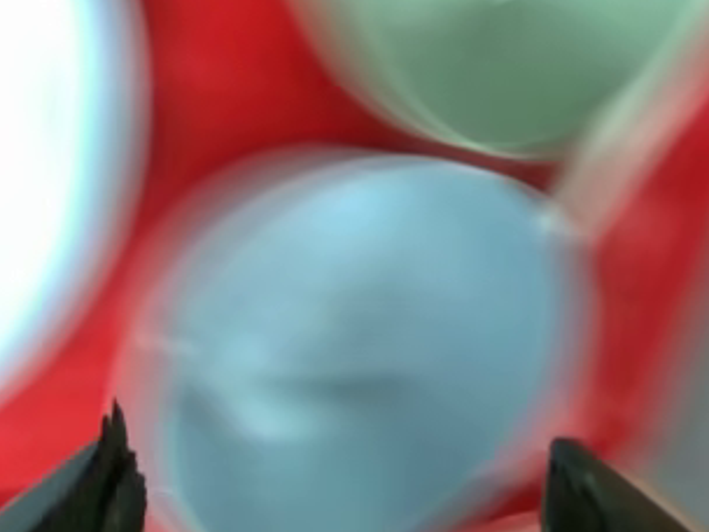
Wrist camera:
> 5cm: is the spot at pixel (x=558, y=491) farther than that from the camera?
Yes.
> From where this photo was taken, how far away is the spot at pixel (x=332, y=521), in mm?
220mm.
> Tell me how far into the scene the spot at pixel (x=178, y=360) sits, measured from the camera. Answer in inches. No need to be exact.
9in.
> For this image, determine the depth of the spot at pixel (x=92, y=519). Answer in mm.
81mm.
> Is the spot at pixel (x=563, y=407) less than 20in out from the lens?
Yes.
